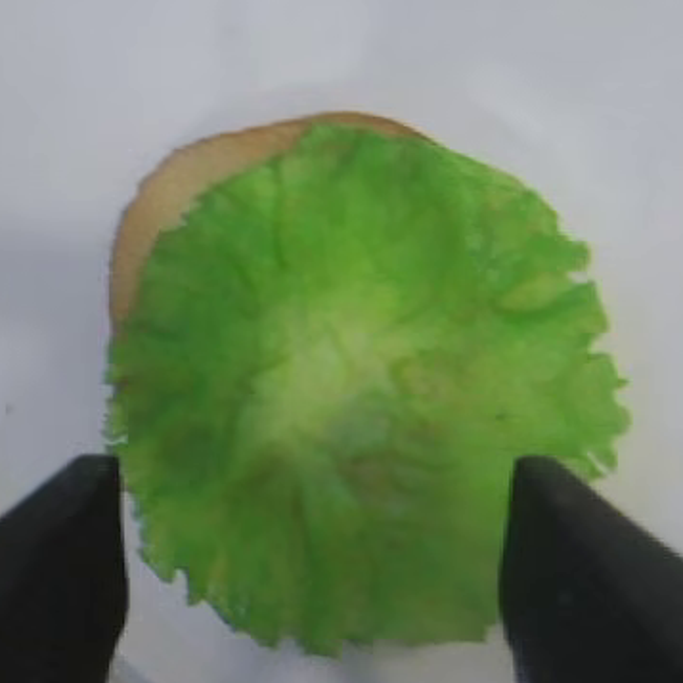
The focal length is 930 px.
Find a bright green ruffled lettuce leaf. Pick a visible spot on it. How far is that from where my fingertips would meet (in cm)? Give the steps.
Where the fingertips would meet: pixel (313, 526), depth ≈ 12.2 cm
Bright green ruffled lettuce leaf: pixel (364, 326), depth ≈ 20.7 cm
Forward = object depth - fingertip depth = 20.7 - 12.2 = 8.5 cm
Right of the fingertips ≈ 1.1 cm
Down from the fingertips ≈ -2.7 cm
Total distance = sqrt(forward^2 + right^2 + down^2) = sqrt(8.5^2 + 1.1^2 + (-2.7)^2) = 9.0 cm
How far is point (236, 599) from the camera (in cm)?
21.1
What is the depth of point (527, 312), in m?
0.199
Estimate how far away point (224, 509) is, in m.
0.215
